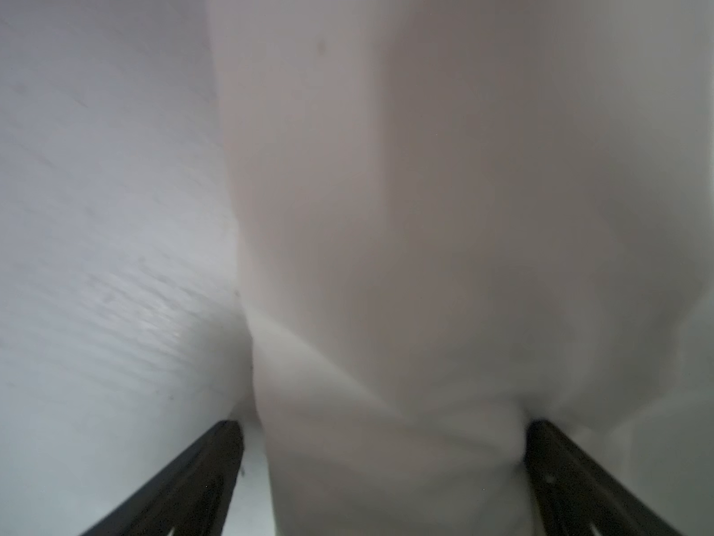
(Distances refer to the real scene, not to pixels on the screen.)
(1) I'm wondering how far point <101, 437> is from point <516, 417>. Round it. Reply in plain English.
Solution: I'd say 0.13 metres.
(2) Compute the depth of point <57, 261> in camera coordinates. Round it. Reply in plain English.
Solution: Its depth is about 0.09 metres.
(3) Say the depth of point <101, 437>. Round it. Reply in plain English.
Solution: Approximately 0.10 metres.
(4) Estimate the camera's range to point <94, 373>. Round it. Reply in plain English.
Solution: It's 0.09 metres away.
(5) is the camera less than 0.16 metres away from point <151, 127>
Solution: Yes
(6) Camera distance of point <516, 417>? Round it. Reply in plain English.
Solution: Roughly 0.09 metres.
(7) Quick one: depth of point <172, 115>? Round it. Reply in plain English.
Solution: About 0.09 metres.
